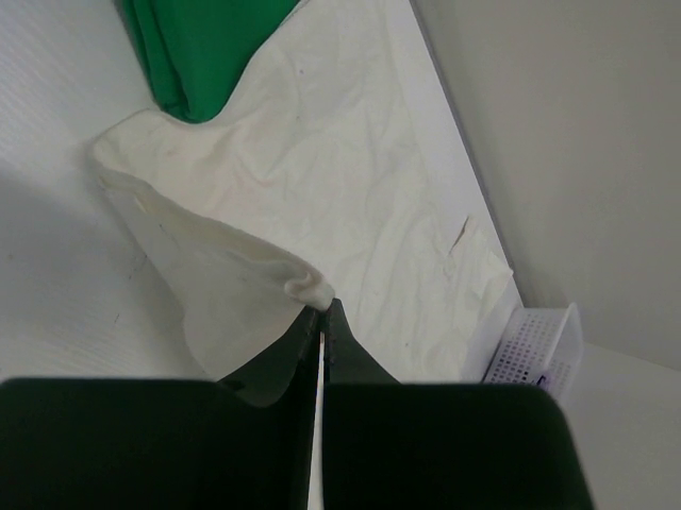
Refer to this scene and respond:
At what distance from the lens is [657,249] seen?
565 mm

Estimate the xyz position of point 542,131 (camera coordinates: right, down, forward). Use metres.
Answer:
(0.245, -0.156, 0.505)

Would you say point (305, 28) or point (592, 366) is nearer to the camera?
point (305, 28)

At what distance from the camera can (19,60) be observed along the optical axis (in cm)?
21.6

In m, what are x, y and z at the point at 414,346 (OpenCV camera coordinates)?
(0.102, 0.121, 0.575)

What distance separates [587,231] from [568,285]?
194mm

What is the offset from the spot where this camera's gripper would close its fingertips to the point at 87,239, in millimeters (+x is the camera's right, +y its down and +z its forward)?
(-150, -29, 107)

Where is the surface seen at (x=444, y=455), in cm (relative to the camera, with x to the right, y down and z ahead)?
(0.8, 1.4, 3.0)

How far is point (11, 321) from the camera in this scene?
23.7 cm

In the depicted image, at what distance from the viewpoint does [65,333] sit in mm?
259

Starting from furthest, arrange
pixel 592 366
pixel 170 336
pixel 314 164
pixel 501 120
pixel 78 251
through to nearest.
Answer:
pixel 592 366 → pixel 501 120 → pixel 314 164 → pixel 170 336 → pixel 78 251

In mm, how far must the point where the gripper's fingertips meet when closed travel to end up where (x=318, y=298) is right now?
9

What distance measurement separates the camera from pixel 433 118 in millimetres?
492

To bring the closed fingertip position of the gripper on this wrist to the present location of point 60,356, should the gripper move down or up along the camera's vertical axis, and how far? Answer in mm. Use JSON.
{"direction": "down", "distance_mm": 45}

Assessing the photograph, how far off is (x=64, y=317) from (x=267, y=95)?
0.21 meters

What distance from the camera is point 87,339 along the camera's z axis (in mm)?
269

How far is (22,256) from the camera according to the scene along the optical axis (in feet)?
0.77

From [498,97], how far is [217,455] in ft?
1.79

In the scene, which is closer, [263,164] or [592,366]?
[263,164]

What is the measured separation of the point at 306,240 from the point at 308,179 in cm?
5.6

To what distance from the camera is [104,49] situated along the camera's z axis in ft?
0.79

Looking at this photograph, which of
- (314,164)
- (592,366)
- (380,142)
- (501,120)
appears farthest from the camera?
(592,366)

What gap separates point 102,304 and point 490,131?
0.49 meters

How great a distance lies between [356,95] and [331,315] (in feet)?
1.03

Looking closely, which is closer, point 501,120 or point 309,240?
point 309,240

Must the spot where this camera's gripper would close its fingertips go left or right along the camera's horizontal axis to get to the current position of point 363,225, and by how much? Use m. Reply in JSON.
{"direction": "right", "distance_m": 0.030}

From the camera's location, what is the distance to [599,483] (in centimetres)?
81.1
